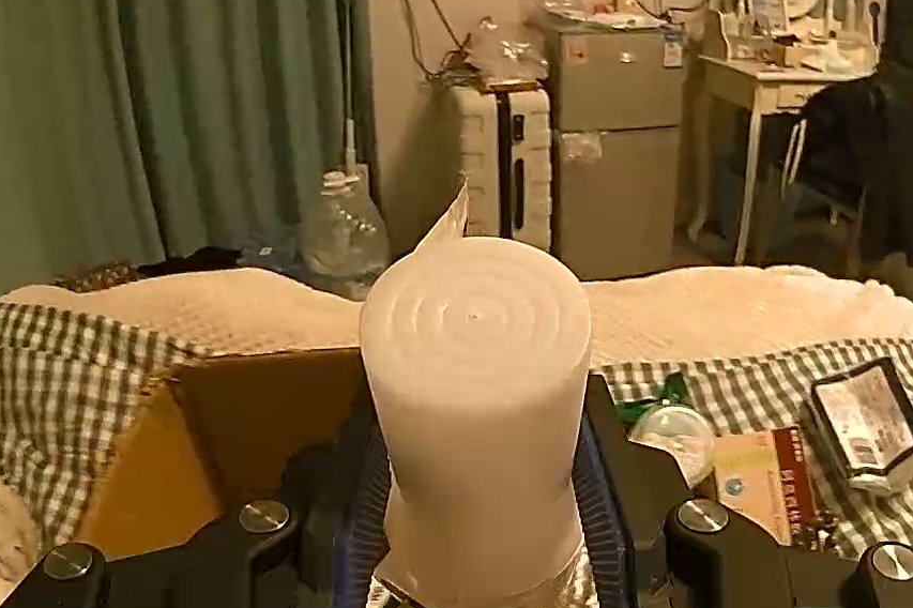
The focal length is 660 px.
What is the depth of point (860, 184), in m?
1.540
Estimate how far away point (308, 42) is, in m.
2.095
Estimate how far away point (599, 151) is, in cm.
192.5
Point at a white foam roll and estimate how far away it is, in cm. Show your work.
Pixel: (476, 331)
Edge pixels: (386, 443), (575, 443)
Size in the image = 575 - 386 = 189 px
Actual size ≈ 2.8 cm
Distance from the camera = focal length * actual size / size in the image = 660 * 2.8 / 189 = 9.8 cm
